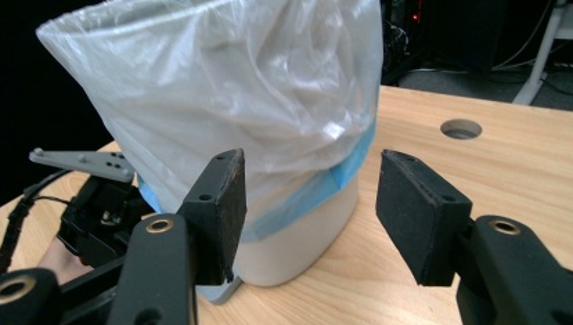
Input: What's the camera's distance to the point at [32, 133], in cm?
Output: 90.6 cm.
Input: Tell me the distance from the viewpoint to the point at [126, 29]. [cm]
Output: 12.8 cm.
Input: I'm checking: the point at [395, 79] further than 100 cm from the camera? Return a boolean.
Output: True
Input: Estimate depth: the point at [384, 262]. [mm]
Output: 281 mm.
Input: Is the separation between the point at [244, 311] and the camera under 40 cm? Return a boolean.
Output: True
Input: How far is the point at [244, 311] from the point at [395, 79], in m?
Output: 1.706 m.
